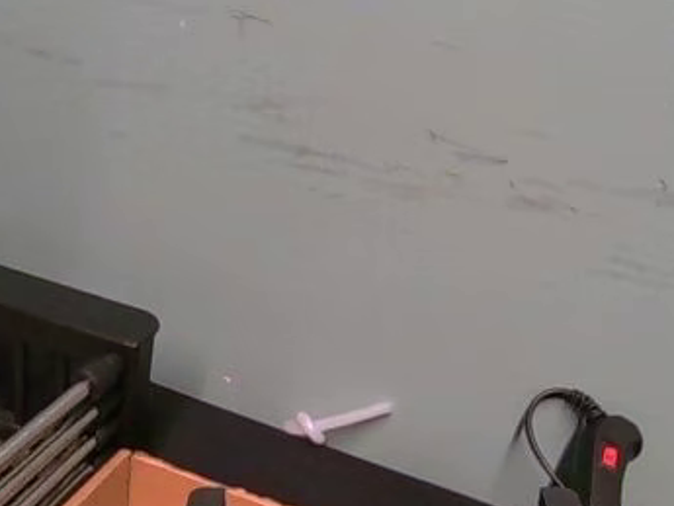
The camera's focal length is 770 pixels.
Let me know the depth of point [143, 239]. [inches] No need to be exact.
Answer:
18 inches.
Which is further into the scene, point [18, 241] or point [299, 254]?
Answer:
Point [18, 241].
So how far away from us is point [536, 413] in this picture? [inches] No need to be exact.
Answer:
16 inches.
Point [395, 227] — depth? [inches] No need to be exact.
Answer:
15 inches.
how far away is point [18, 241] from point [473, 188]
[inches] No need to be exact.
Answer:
11 inches.
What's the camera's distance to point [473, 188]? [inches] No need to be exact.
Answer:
15 inches.
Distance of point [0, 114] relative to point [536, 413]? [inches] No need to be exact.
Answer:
14 inches.
